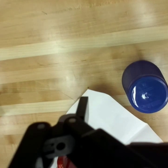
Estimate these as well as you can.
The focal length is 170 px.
In reality, the blue cup at (148,93) is two inches wide.
